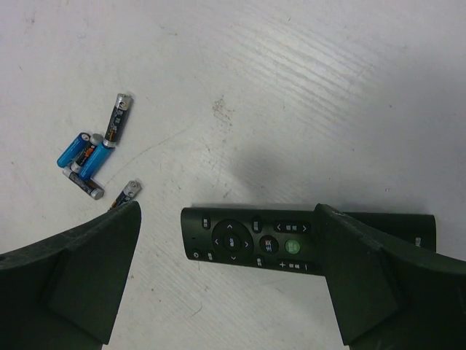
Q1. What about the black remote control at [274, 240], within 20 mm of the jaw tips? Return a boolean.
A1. false

